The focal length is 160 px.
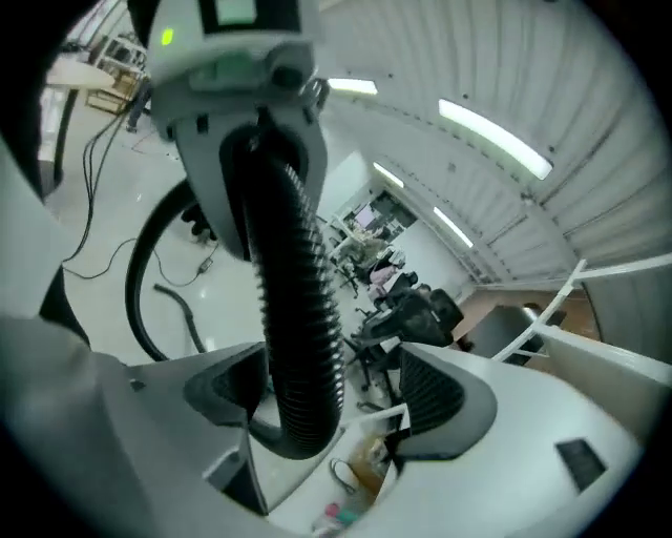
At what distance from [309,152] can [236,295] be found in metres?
1.27

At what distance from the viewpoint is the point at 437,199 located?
11.245 ft

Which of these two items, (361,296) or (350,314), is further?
(361,296)

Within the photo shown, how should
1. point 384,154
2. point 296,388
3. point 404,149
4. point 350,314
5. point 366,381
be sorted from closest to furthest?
point 296,388
point 366,381
point 350,314
point 404,149
point 384,154

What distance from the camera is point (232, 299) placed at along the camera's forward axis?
1.06 meters

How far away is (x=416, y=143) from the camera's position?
246.3cm

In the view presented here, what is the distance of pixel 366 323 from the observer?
1.43 metres

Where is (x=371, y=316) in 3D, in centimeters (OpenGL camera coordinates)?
(40.2, -51.9, -159.4)

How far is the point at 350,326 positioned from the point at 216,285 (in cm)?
171.6

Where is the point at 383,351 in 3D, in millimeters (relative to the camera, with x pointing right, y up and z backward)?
(439, -724, -1238)

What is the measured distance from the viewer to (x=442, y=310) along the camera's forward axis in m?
1.03

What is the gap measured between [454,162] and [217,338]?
12.298 feet

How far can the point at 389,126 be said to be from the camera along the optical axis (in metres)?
2.63

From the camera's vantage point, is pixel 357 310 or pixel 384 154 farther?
pixel 384 154

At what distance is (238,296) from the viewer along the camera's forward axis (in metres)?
1.12

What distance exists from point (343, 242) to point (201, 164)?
257.5 centimetres

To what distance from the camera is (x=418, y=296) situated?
1.17m

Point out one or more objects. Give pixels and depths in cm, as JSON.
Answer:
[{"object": "hose", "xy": [298, 314], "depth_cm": 7.4}]
